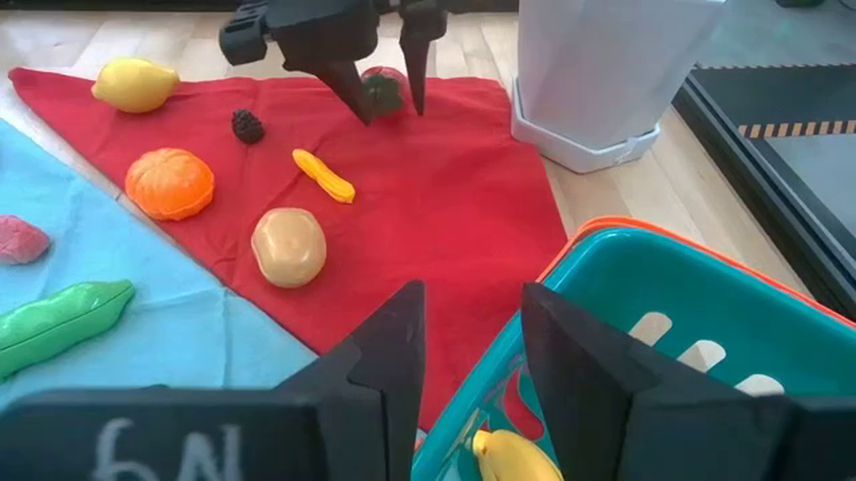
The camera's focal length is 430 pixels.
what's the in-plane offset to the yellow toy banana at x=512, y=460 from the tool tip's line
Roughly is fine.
right by 29 millimeters / down by 108 millimeters
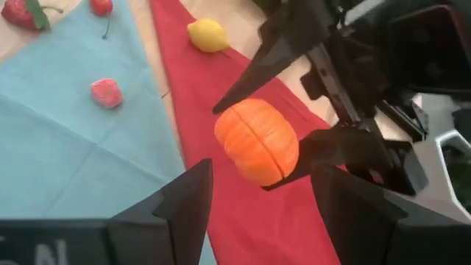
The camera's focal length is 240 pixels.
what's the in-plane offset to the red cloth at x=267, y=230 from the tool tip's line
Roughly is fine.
right by 30 millimeters / down by 162 millimeters
